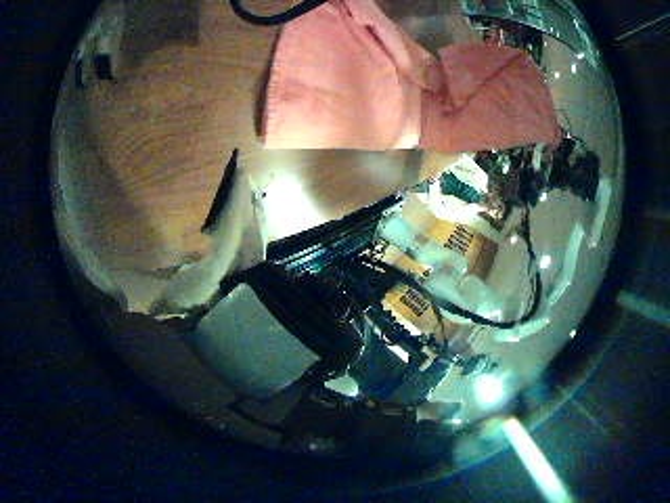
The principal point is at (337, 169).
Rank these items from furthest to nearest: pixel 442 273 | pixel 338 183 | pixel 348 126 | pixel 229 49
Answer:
pixel 442 273 → pixel 338 183 → pixel 348 126 → pixel 229 49

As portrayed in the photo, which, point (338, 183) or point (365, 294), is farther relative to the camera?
point (365, 294)

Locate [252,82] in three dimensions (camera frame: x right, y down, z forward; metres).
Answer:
(-0.076, -0.077, 0.119)

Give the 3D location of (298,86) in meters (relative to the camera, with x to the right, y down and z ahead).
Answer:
(-0.035, -0.075, 0.132)

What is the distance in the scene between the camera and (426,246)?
0.417 m

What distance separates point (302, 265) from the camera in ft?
1.189

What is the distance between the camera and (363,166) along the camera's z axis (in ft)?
0.849

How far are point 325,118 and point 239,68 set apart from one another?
0.096 meters

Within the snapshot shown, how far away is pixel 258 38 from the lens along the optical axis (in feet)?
0.339

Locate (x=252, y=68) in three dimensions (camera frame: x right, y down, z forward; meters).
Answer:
(-0.075, -0.089, 0.113)

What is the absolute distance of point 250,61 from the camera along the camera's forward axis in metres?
0.109

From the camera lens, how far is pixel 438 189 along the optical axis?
1075mm

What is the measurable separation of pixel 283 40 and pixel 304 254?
0.398 metres

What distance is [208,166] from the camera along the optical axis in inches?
4.80

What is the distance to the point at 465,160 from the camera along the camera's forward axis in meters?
1.091

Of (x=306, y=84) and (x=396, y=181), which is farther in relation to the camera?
(x=396, y=181)

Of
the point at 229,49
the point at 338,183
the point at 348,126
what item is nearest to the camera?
the point at 229,49

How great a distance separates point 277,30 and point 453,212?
144.9 centimetres

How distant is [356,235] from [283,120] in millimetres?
423

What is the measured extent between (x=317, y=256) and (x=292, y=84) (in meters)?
0.399

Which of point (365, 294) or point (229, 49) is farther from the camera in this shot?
point (365, 294)

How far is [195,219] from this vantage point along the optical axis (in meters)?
0.128

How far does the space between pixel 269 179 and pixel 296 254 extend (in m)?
0.244
